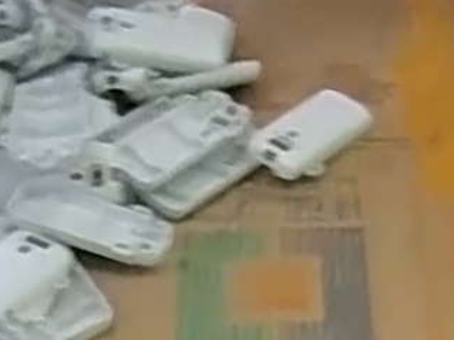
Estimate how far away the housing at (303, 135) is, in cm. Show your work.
Edge pixels: (265, 167), (360, 102)
Actual size ≈ 7.7 cm
Size in the image = √((360 - 265)² + (167 - 102)²) = 115 px
Focal length ≈ 1070 px
Depth = focal length · actual size / size in the image = 1070 · 7.7 / 115 = 71.6 cm
